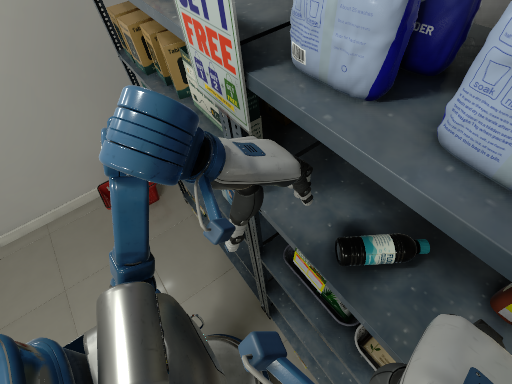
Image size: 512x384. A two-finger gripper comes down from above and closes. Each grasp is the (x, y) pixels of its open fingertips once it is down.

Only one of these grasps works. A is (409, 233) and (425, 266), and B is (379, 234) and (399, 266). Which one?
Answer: B

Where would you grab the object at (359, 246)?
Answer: [[377, 234], [388, 266]]

